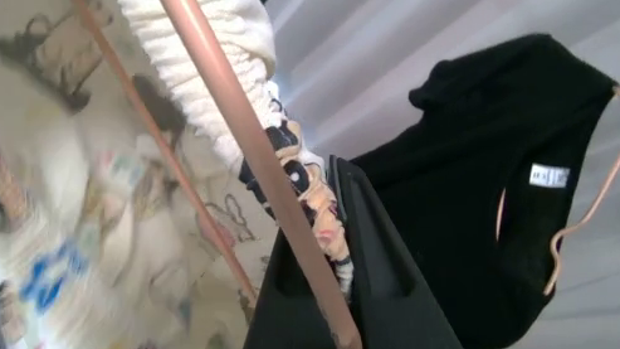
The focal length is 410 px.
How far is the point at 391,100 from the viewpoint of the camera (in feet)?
3.698

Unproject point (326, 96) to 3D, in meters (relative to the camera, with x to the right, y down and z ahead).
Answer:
(0.051, -0.249, 1.306)

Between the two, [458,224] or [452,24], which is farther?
[452,24]

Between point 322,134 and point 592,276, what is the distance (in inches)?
32.49

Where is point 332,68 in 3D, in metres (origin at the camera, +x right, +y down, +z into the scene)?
(0.068, -0.325, 1.258)

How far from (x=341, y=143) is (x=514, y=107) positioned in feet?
2.755

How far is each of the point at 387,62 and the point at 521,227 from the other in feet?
2.583

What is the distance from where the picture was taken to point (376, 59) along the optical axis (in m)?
1.128

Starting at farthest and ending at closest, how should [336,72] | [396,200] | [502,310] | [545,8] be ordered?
1. [336,72]
2. [545,8]
3. [396,200]
4. [502,310]

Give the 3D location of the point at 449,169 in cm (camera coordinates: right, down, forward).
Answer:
(17.4, -0.6, 51.4)

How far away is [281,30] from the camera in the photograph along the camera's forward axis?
4.501 ft

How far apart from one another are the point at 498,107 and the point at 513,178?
11.9 centimetres

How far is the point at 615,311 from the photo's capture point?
0.849 meters

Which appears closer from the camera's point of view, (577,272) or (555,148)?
(555,148)

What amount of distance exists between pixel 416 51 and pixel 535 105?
614mm

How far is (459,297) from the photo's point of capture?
414mm

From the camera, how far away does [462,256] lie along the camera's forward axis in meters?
0.430

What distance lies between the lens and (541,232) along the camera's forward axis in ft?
1.258

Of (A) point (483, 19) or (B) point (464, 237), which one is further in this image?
(A) point (483, 19)

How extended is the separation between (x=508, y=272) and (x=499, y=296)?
0.080 ft

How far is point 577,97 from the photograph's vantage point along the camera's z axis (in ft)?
1.383

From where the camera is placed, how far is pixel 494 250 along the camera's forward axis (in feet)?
1.326

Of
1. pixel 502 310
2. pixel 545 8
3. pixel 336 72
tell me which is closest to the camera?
pixel 502 310
